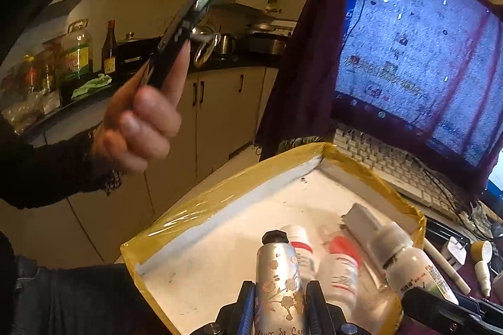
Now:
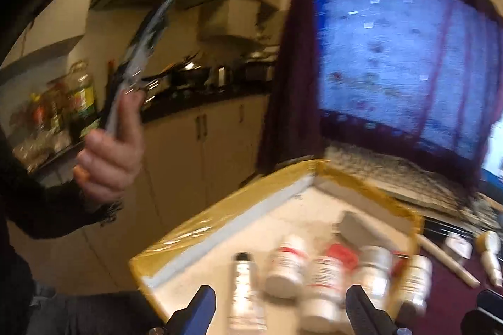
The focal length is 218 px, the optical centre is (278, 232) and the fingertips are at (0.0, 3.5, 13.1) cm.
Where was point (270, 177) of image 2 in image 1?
[277, 157]
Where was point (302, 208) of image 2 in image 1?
[306, 193]
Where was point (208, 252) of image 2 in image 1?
[204, 237]
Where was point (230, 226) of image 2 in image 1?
[230, 208]
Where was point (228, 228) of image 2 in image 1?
[228, 211]
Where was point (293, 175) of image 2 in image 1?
[300, 157]
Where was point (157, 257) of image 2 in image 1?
[151, 242]
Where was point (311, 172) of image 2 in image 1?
[317, 154]
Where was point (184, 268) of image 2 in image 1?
[177, 254]
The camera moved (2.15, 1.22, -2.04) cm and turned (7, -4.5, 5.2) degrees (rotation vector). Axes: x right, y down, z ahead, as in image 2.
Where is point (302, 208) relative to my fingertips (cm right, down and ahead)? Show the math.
In image 1: (306, 193)
Lens distortion: small
Without the rotation = (306, 193) rotated by (-7, 4.5, -5.2) degrees = (321, 217)
Parallax in x = 321 - 302 = 19 px
Pixels from centre = 321 - 278 = 43 px
Depth = (focal length * move right - pixels from centre * move ahead) / parallax = (218 * 2.15 - 43 * (-2.04)) / 19 = (468.7 - (-87.72)) / 19 = 556.42 / 19 = 29.3 cm
Right of the camera = (x - centre x) * depth / focal length = (302 - 278) * 29.3 / 218 = 3.2 cm
Down from the camera = (y - centre y) * depth / focal length = (208 - 232) * 29.3 / 218 = -3.2 cm
From the fingertips = (right, down, depth) - fingertips = (3.2, -3.2, 29.3) - (0.0, 3.5, 13.1) = (3.2, -6.7, 16.2) cm
If I closed now, would that point be between the fingertips? no
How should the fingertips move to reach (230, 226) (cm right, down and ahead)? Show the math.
In image 1: (230, 208)
Lens distortion: small
Without the rotation = (230, 208) rotated by (-7, 4.5, -5.2) degrees = (247, 238)
Parallax in x = 247 - 230 = 17 px
Pixels from centre = 247 - 278 = -31 px
Depth = (focal length * move right - pixels from centre * move ahead) / parallax = (218 * 2.15 - (-31) * (-2.04)) / 17 = (468.7 - 63.24) / 17 = 405.46 / 17 = 23.9 cm
Right of the camera = (x - centre x) * depth / focal length = (230 - 278) * 23.9 / 218 = -5.3 cm
Down from the camera = (y - centre y) * depth / focal length = (226 - 232) * 23.9 / 218 = -0.7 cm
From the fingertips = (right, down, depth) - fingertips = (-5.3, -0.7, 23.9) - (0.0, 3.5, 13.1) = (-5.3, -4.2, 10.8) cm
If I closed now, would that point be between the fingertips? no
